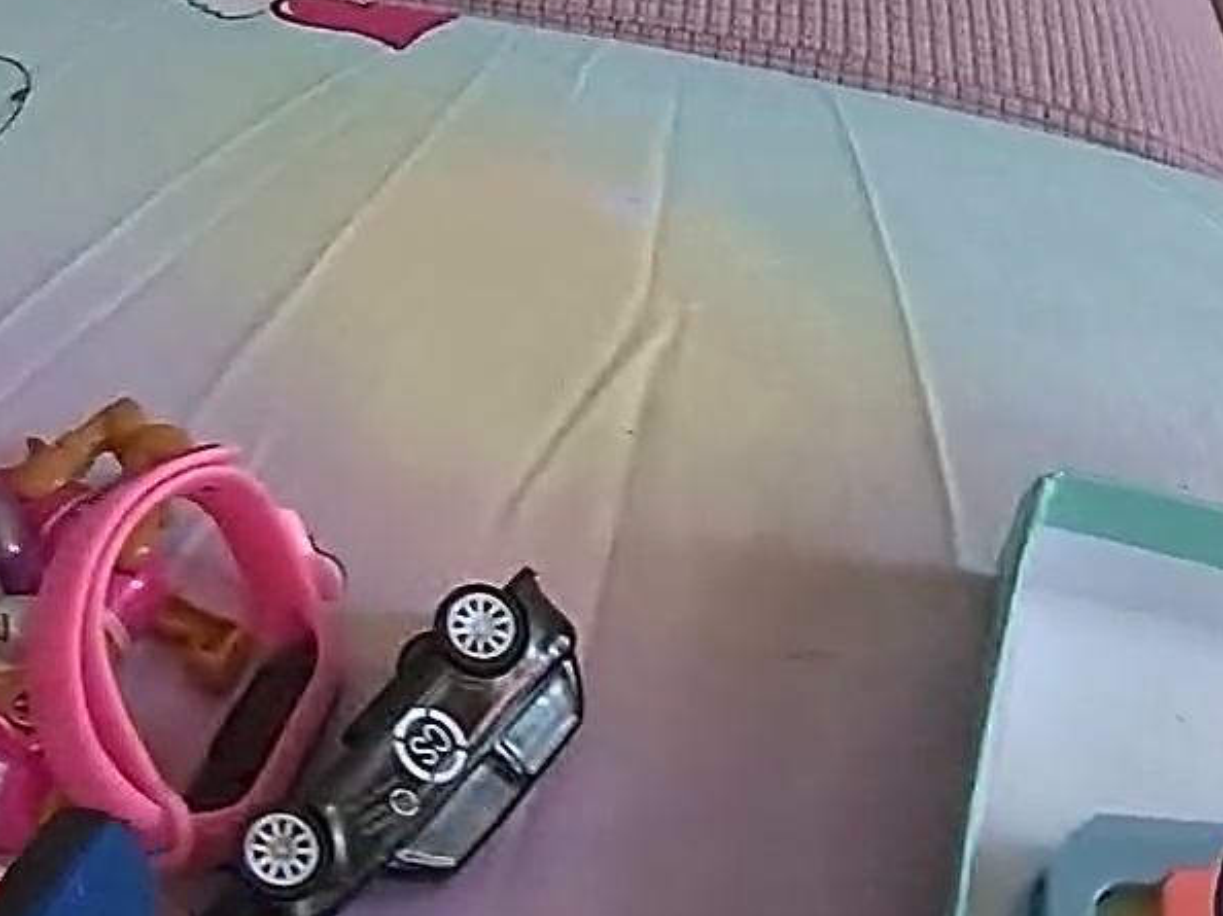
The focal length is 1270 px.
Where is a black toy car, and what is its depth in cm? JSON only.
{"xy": [412, 787], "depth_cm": 16.8}
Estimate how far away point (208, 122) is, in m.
0.292
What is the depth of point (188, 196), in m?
0.272
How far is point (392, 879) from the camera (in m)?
0.167
